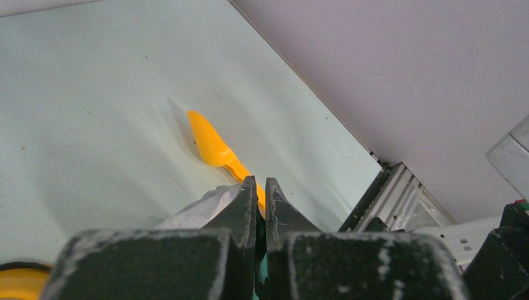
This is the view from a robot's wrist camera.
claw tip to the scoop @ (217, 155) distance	33.6 cm.
